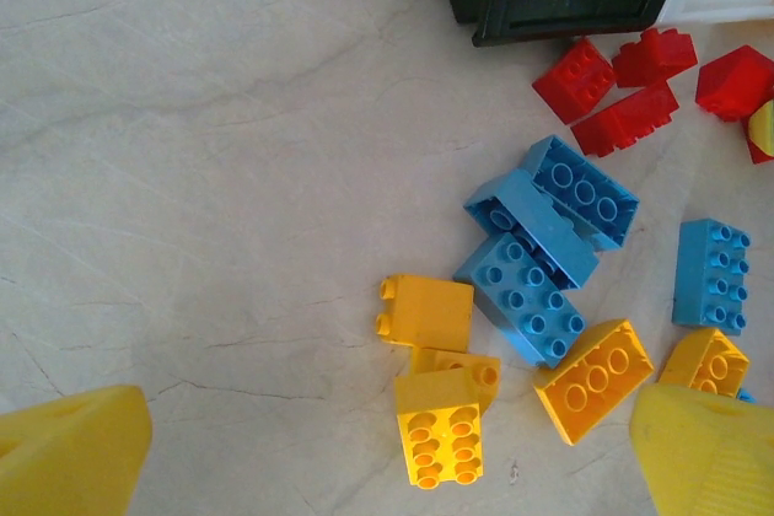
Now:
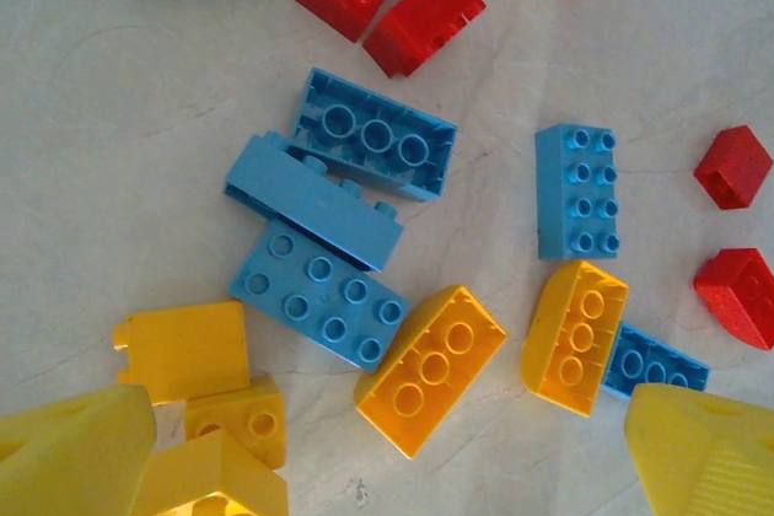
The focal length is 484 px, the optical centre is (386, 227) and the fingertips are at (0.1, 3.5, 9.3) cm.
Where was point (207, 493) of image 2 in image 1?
[467, 403]
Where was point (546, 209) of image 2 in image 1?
[684, 283]
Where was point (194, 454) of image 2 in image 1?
[448, 379]
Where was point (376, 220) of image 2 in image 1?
[584, 250]
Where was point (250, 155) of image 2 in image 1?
[511, 180]
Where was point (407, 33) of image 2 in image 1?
[620, 126]
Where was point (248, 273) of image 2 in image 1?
[489, 266]
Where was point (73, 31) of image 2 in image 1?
[394, 74]
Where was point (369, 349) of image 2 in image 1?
[557, 347]
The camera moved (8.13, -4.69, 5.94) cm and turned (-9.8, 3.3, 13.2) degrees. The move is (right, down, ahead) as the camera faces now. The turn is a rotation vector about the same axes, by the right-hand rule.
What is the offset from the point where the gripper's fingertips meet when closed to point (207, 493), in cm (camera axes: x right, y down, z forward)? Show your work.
Match in image 1: (467, 403)
Lens distortion: small
Without the rotation = (467, 403) rotated by (9.8, -3.3, -13.2) degrees = (463, 295)
Parallax in x = 463 - 207 = 256 px
Pixels from centre = 463 - 386 = 77 px
Depth = (focal length * move right - pixels from centre * move ahead) / parallax = (484 * 8.13 - 77 * 5.94) / 256 = (3934.92 - 457.38) / 256 = 3477.54 / 256 = 13.6 cm
Right of the camera = (x - centre x) * depth / focal length = (207 - 386) * 13.6 / 484 = -5.0 cm
Down from the camera = (y - centre y) * depth / focal length = (493 - 227) * 13.6 / 484 = 7.5 cm
Offset = (right, down, depth) - fingertips = (-5.0, 7.5, 13.6) - (0.1, 3.5, 9.3) = (-5.1, 4.0, 4.3) cm
Between the fingers? no
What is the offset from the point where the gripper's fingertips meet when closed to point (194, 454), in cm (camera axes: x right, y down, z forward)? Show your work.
Match in image 1: (448, 379)
Lens distortion: small
Without the rotation = (448, 379) rotated by (9.8, -3.3, -13.2) degrees = (441, 278)
Parallax in x = 441 - 194 = 247 px
Pixels from centre = 441 - 386 = 55 px
Depth = (focal length * move right - pixels from centre * move ahead) / parallax = (484 * 8.13 - 55 * 5.94) / 247 = (3934.92 - 326.7) / 247 = 3608.22 / 247 = 14.6 cm
Right of the camera = (x - centre x) * depth / focal length = (194 - 386) * 14.6 / 484 = -5.8 cm
Down from the camera = (y - centre y) * depth / focal length = (454 - 227) * 14.6 / 484 = 6.8 cm
Offset = (right, down, depth) - fingertips = (-5.8, 6.8, 14.6) - (0.1, 3.5, 9.3) = (-5.9, 3.3, 5.3) cm
Between the fingers? no
